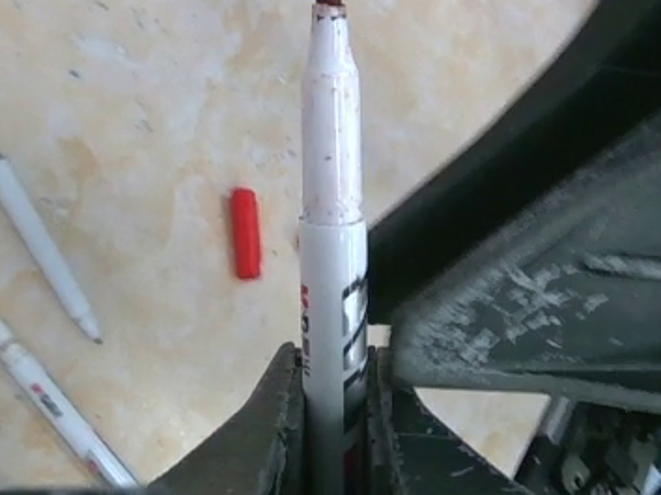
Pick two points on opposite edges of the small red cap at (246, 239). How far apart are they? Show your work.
True size ≈ 4.1 cm
Opposite edges: (243, 188), (249, 278)
Apparent size = √((249 − 243)² + (278 − 188)²) = 90 px
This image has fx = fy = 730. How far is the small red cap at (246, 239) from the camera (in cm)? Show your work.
Distance from the camera = focal length × true size / apparent size = 730 × 4.1 / 90 = 33.3 cm
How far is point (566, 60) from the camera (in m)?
0.141
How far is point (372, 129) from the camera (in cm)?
40.5
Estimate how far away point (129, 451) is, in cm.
29.1
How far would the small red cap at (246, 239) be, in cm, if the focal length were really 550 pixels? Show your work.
Distance from the camera = focal length × true size / apparent size = 550 × 4.1 / 90 = 25.1 cm
